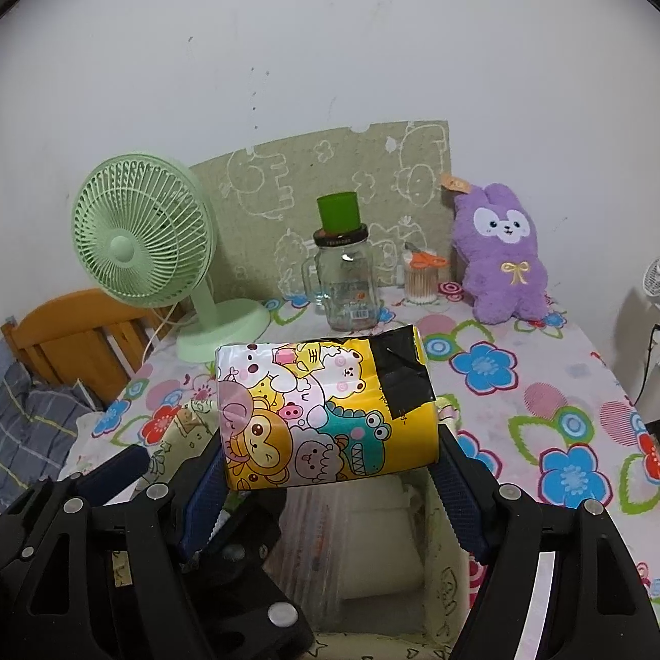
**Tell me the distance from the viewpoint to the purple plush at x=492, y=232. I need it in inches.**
about 15 in

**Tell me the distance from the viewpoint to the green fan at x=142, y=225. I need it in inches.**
about 11 in

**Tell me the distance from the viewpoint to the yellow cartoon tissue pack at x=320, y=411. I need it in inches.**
about 4 in

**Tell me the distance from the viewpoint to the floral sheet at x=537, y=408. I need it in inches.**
about 11 in

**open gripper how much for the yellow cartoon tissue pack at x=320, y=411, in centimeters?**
about 5 cm

